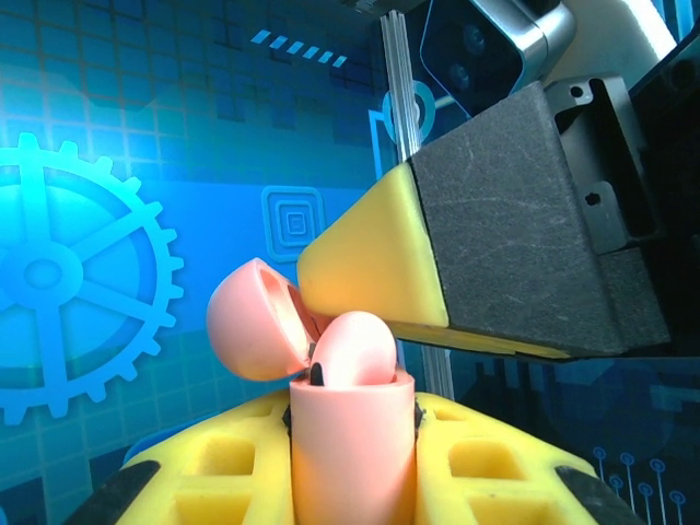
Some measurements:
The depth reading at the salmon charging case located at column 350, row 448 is 62 millimeters.
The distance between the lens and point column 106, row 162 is 483 millimeters.
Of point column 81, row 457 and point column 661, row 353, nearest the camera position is point column 661, row 353.
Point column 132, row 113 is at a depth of 507 millimeters.
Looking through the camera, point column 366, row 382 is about 71 millimeters away.
